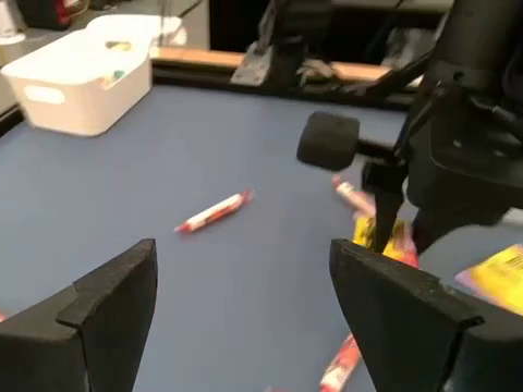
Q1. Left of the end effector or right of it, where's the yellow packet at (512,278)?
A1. right

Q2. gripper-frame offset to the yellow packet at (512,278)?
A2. right 24.0 cm / down 10.6 cm / forward 15.5 cm

